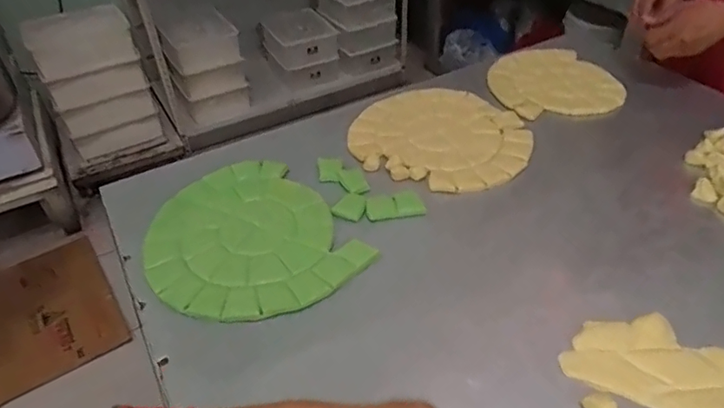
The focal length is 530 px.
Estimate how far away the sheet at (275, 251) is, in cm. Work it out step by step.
Edge pixels: (142, 252), (378, 252)
True size ~ 33.0 cm
Apparent size = 378 - 142 = 236 px
Depth = focal length * true size / apparent size = 530 * 33.0 / 236 = 74.1 cm
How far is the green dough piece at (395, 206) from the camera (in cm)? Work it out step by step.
Edge pixels: (365, 211), (423, 203)
True size ~ 8.8 cm
Apparent size = sqrt((423 - 365)**2 + (211 - 203)**2) = 59 px
Depth = focal length * true size / apparent size = 530 * 8.8 / 59 = 79.1 cm
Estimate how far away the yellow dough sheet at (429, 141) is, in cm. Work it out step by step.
Edge pixels: (357, 117), (526, 166)
True size ~ 30.5 cm
Apparent size = sqrt((526 - 357)**2 + (166 - 117)**2) = 176 px
Depth = focal length * true size / apparent size = 530 * 30.5 / 176 = 91.8 cm
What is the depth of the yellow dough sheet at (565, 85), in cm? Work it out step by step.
Edge pixels: (491, 92), (621, 82)
True size ~ 25.9 cm
Apparent size = sqrt((621 - 491)**2 + (92 - 82)**2) = 130 px
Depth = focal length * true size / apparent size = 530 * 25.9 / 130 = 105.6 cm
